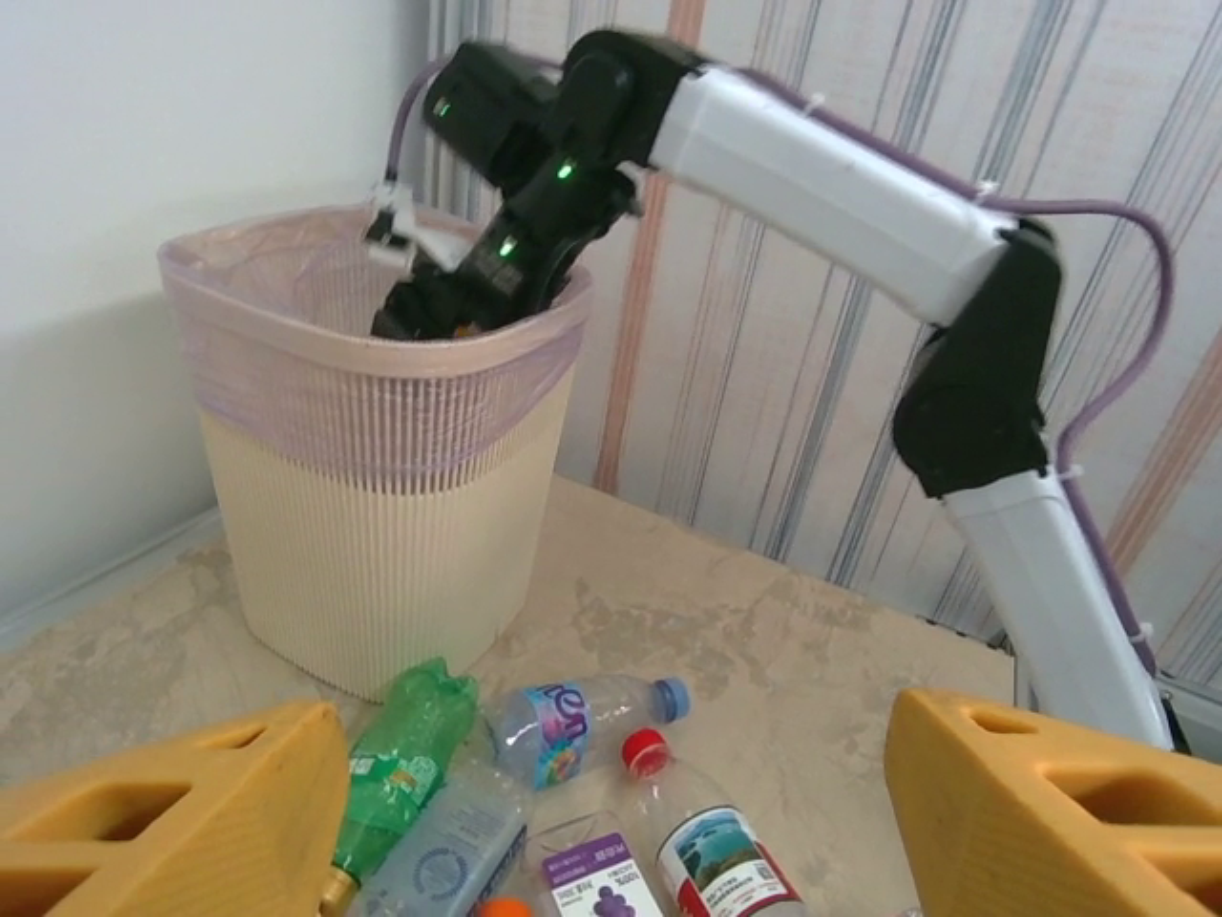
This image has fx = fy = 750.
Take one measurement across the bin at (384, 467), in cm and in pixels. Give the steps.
Physical span ≈ 37.9 cm
Edge pixels: (358, 207), (468, 664)
Span in pixels = √((468 − 358)² + (664 − 207)²) = 470 px
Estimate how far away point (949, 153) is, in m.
0.64
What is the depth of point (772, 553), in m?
0.87
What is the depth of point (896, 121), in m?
0.65
